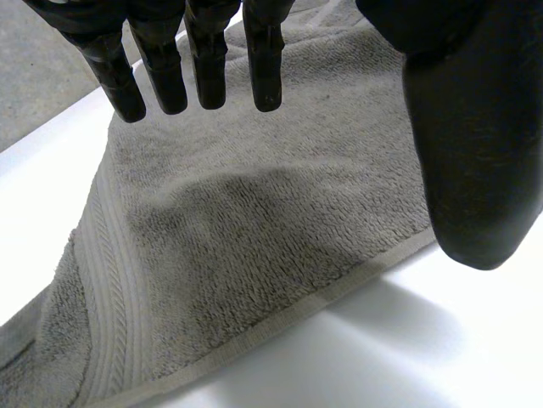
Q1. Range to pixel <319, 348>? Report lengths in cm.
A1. About 18.0 cm.

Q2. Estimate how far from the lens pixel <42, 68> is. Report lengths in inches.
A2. About 23.7 in.

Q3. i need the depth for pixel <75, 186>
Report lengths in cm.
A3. About 39.1 cm.

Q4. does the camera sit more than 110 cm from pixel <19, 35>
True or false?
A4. False.

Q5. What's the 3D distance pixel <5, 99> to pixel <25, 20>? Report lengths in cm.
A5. About 13.8 cm.

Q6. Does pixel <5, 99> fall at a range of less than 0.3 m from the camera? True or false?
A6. False.

